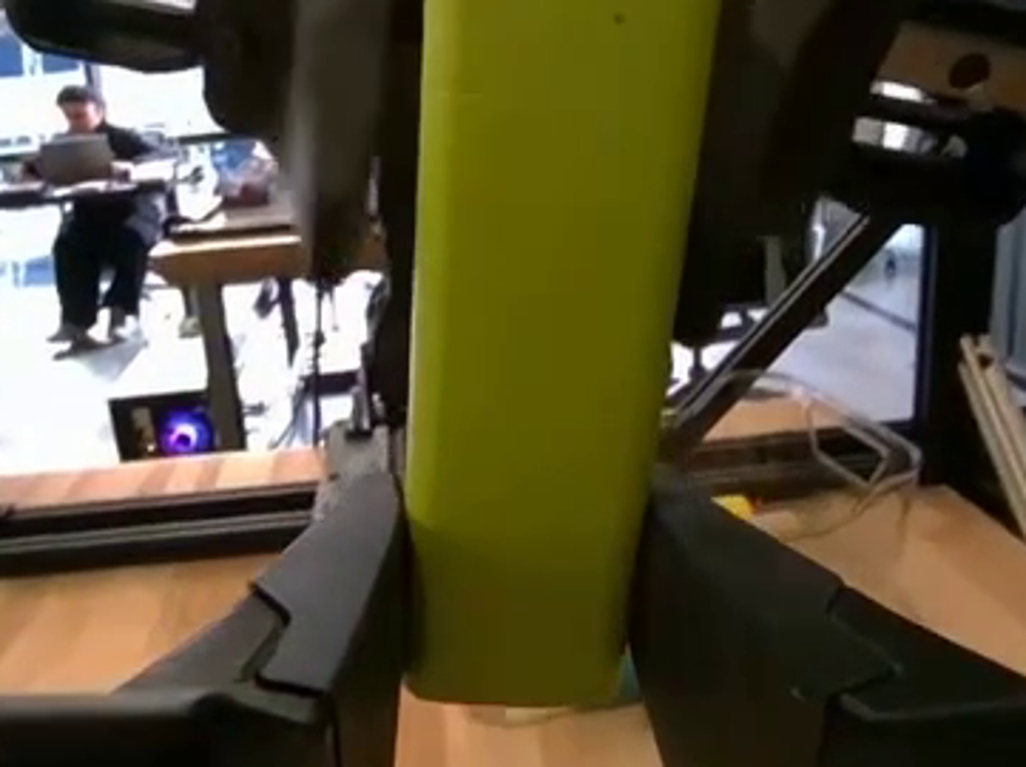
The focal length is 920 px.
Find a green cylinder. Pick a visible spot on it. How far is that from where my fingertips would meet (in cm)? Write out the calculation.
Where the fingertips would meet: at (509, 519), depth ≈ 11.0 cm
Green cylinder: at (569, 21), depth ≈ 7.7 cm
Forward = object depth − fingertip depth = 7.7 − 11.0 = -3.3 cm
Right of the fingertips ≈ 0.2 cm
Down from the fingertips ≈ -4.8 cm
Straight-line distance = √(forward² + right² + down²) = √((-3.3)² + 0.2² + (-4.8)²) = 5.8 cm
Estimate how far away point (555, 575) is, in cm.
9.5
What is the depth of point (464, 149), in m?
0.081
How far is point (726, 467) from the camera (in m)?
0.663
